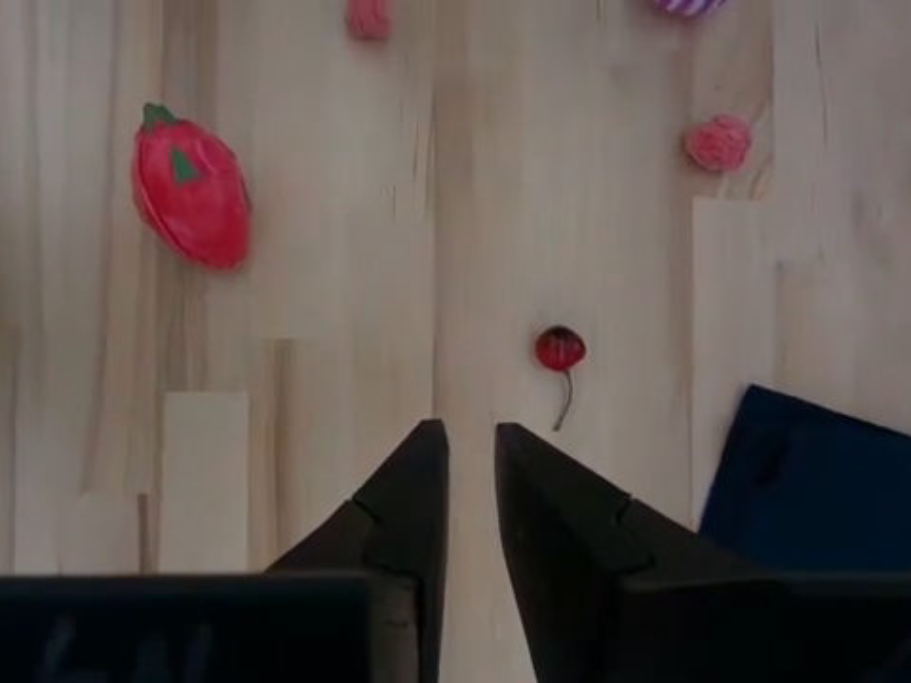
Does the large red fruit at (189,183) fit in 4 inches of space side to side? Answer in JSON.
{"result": true}
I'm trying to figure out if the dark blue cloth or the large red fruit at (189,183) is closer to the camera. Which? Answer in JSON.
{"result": "large red fruit"}
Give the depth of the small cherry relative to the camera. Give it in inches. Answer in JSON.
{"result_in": 12.0}
